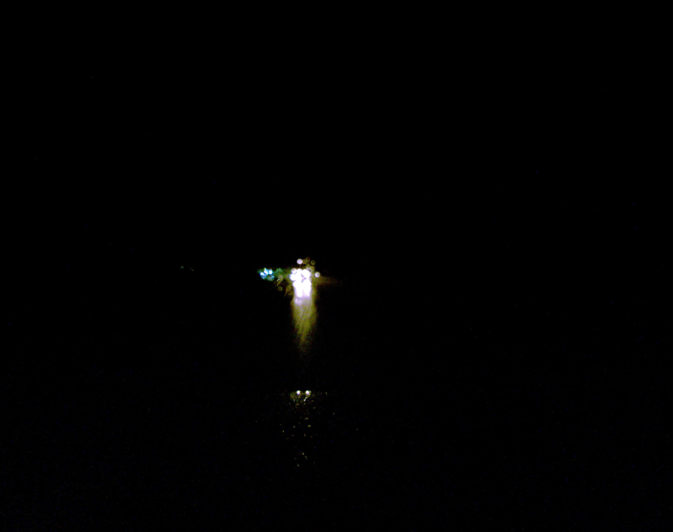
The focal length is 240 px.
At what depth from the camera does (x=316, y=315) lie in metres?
8.29

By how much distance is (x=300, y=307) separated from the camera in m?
10.3

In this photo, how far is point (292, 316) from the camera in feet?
27.5

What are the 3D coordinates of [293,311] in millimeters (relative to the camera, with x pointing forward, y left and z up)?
(9317, 1747, -1666)

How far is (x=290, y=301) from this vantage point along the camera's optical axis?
12057 mm

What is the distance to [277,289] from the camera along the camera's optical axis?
16.6 m

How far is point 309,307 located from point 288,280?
23.2 metres

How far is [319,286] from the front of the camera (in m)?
20.7

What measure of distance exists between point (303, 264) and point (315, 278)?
25.2 meters

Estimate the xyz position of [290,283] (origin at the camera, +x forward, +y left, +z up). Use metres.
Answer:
(26.35, 5.31, -1.64)

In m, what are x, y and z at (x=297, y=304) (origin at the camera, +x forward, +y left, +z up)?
(11.24, 1.92, -1.67)

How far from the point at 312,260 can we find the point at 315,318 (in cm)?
4431

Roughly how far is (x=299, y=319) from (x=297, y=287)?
12776 millimetres

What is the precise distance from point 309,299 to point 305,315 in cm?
414

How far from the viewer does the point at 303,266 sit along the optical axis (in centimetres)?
5609

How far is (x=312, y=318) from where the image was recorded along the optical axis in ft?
25.7

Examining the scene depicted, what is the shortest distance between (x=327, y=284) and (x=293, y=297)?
850 centimetres

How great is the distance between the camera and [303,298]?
12.9 m
